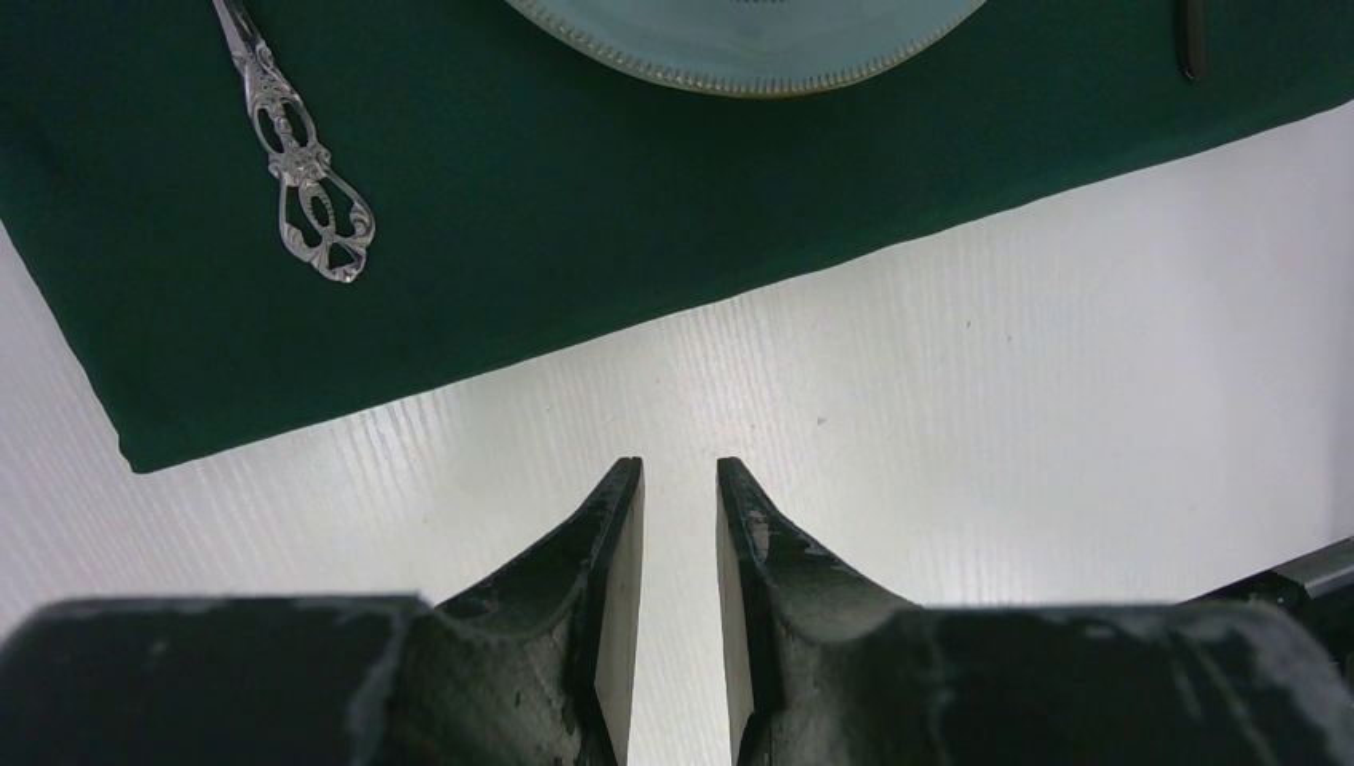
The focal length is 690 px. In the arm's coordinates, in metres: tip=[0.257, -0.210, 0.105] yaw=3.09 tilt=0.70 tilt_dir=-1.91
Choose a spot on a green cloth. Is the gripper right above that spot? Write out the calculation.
Green cloth: pixel (594, 200)
Going straight down, the gripper lands at: (618, 381)
Error right in the picture ≈ -0.007 m
Error up in the picture ≈ 0.061 m
Picture right, in the arm's axes = (cos(yaw), sin(yaw)) = (cos(3.09), sin(3.09)) = (-0.999, 0.052)
Picture up, in the arm's axes = (-sin(yaw), cos(yaw)) = (-0.052, -0.999)
Move = error right × picture right + error up × picture up = -0.007 × (-0.999, 0.052) + 0.061 × (-0.052, -0.999) = (0.004, -0.061) m
New position = tip + move = (0.257, -0.210) + (0.004, -0.061) = (0.261, -0.271) m
Distance to move = √(0.004² + (-0.061)²) = 0.061 m
Lined up (within 0.02 m)? 0.061 ≥ 0.02, so no
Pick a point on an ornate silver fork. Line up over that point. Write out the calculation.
Ornate silver fork: pixel (297, 155)
Going straight down, the gripper lands at: (618, 381)
Error right in the picture ≈ -0.090 m
Error up in the picture ≈ 0.072 m
Picture right, in the arm's axes = (cos(yaw), sin(yaw)) = (cos(3.09), sin(3.09)) = (-0.999, 0.052)
Picture up, in the arm's axes = (-sin(yaw), cos(yaw)) = (-0.052, -0.999)
Move = error right × picture right + error up × picture up = -0.090 × (-0.999, 0.052) + 0.072 × (-0.052, -0.999) = (0.086, -0.077) m
New position = tip + move = (0.257, -0.210) + (0.086, -0.077) = (0.343, -0.287) m
Distance to move = √(0.086² + (-0.077)²) = 0.115 m
Lined up before moving (within 0.02 m)? 0.115 ≥ 0.02, so no
